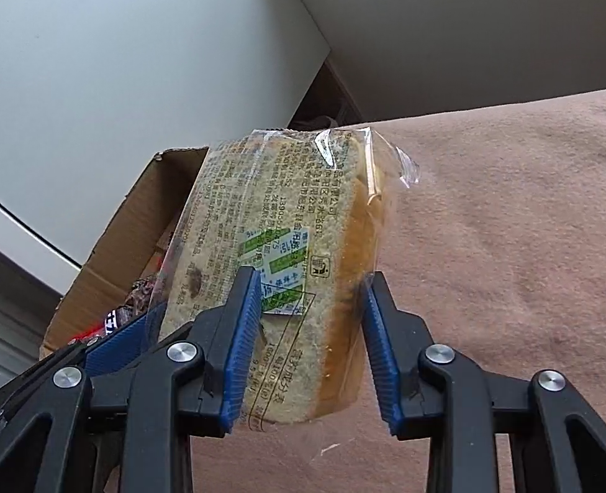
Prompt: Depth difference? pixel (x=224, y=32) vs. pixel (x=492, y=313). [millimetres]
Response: 329 mm

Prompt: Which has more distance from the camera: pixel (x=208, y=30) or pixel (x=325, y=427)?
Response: pixel (x=208, y=30)

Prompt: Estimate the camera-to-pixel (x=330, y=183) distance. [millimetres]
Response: 125 mm

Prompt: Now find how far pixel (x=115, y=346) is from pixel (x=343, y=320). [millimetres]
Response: 100 mm

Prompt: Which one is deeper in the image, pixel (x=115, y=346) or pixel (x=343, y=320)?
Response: pixel (x=115, y=346)

